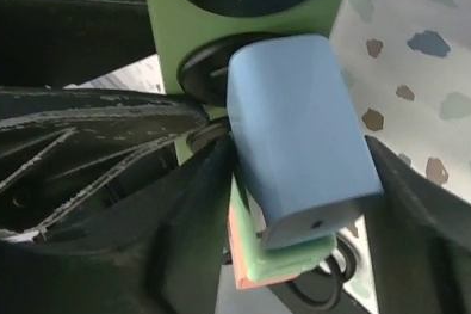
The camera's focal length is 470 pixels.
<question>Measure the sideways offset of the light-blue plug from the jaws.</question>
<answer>For the light-blue plug: 0.004 m right.</answer>
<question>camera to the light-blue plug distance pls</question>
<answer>Around 0.100 m.</answer>
